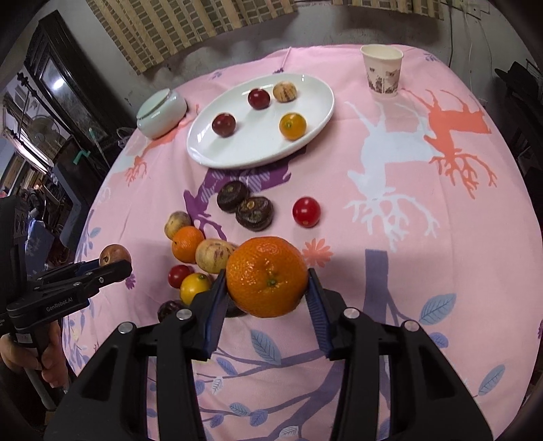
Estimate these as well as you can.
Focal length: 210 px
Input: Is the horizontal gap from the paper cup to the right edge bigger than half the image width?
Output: No
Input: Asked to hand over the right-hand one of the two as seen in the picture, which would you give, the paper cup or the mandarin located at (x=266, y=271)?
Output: The paper cup
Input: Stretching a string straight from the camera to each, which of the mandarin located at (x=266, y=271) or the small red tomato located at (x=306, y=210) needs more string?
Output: The small red tomato
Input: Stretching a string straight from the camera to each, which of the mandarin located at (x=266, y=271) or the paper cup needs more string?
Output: The paper cup
